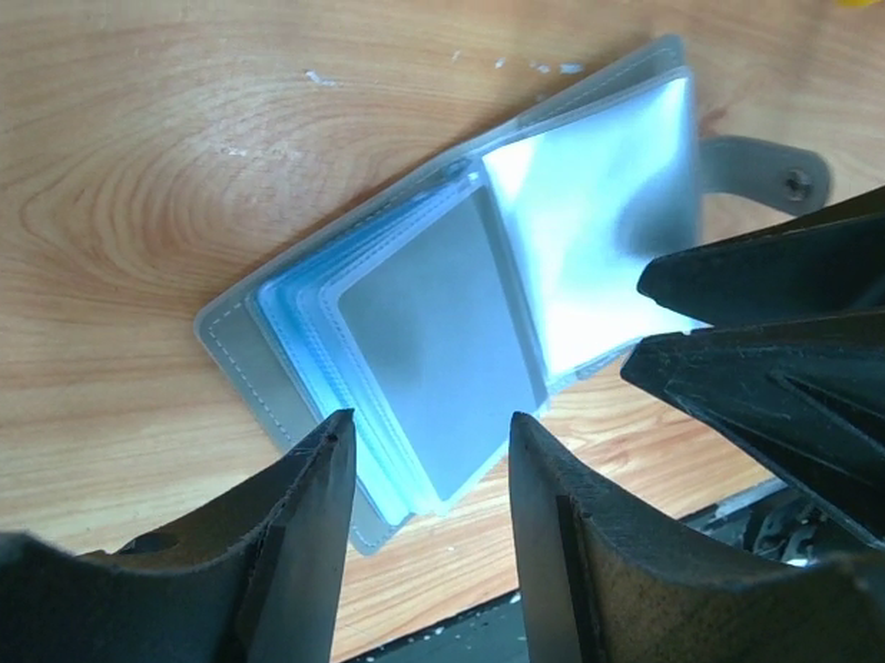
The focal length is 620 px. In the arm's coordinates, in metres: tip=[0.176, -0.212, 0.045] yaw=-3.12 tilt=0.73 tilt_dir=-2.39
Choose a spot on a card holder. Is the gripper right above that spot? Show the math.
Card holder: at (453, 301)
Going straight down, the gripper lands at: (380, 382)
Gap right in the image ≈ 0.024 m
Gap up in the image ≈ 0.017 m
Image right, in the arm's axes = (cos(yaw), sin(yaw)) = (cos(-3.12), sin(-3.12)) = (-1.000, -0.022)
Image up, in the arm's axes = (-sin(yaw), cos(yaw)) = (0.022, -1.000)
Move = gap right × image right + gap up × image up = 0.024 × (-1.000, -0.022) + 0.017 × (0.022, -1.000) = (-0.024, -0.018) m
Target = tip + move = (0.176, -0.212) + (-0.024, -0.018) = (0.152, -0.230) m
Length of the move = √((-0.024)² + (-0.018)²) = 0.030 m
Lined up (within 0.02 m)? 0.030 ≥ 0.02, so no
